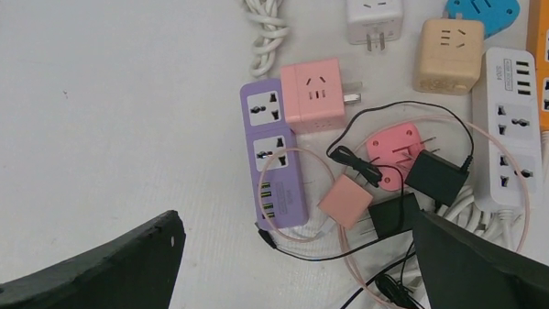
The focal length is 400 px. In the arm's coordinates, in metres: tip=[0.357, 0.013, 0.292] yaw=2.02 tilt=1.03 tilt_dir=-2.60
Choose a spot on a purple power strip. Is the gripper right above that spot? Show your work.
Purple power strip: pixel (271, 137)
Spot straight below the gripper: (341, 224)
Error right in the picture ≈ -0.071 m
Error up in the picture ≈ 0.091 m
Picture right, in the arm's axes = (cos(yaw), sin(yaw)) = (cos(2.02), sin(2.02)) = (-0.434, 0.901)
Picture up, in the arm's axes = (-sin(yaw), cos(yaw)) = (-0.901, -0.434)
Move = error right × picture right + error up × picture up = -0.071 × (-0.434, 0.901) + 0.091 × (-0.901, -0.434) = (-0.051, -0.103) m
Target = tip + move = (0.357, 0.013) + (-0.051, -0.103) = (0.306, -0.090) m
Length of the move = √((-0.051)² + (-0.103)²) = 0.115 m
Lined up (within 0.02 m)? 0.115 ≥ 0.02, so no
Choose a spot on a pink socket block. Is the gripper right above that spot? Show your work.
Pink socket block: pixel (344, 204)
Spot straight below the gripper: (341, 224)
Error right in the picture ≈ 0.004 m
Error up in the picture ≈ 0.019 m
Picture right, in the arm's axes = (cos(yaw), sin(yaw)) = (cos(2.02), sin(2.02)) = (-0.434, 0.901)
Picture up, in the arm's axes = (-sin(yaw), cos(yaw)) = (-0.901, -0.434)
Move = error right × picture right + error up × picture up = 0.004 × (-0.434, 0.901) + 0.019 × (-0.901, -0.434) = (-0.019, -0.005) m
Target = tip + move = (0.357, 0.013) + (-0.019, -0.005) = (0.338, 0.008) m
Length of the move = √((-0.019)² + (-0.005)²) = 0.01965 m
Lined up (within 0.02 m)? 0.01965 < 0.02, so yes
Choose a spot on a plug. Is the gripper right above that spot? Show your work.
Plug: pixel (484, 4)
Spot straight below the gripper: (341, 224)
Error right in the picture ≈ 0.153 m
Error up in the picture ≈ 0.225 m
Picture right, in the arm's axes = (cos(yaw), sin(yaw)) = (cos(2.02), sin(2.02)) = (-0.434, 0.901)
Picture up, in the arm's axes = (-sin(yaw), cos(yaw)) = (-0.901, -0.434)
Move = error right × picture right + error up × picture up = 0.153 × (-0.434, 0.901) + 0.225 × (-0.901, -0.434) = (-0.269, 0.040) m
Target = tip + move = (0.357, 0.013) + (-0.269, 0.040) = (0.088, 0.053) m
Length of the move = √((-0.269)² + 0.040²) = 0.272 m
Lined up (within 0.02 m)? 0.272 ≥ 0.02, so no
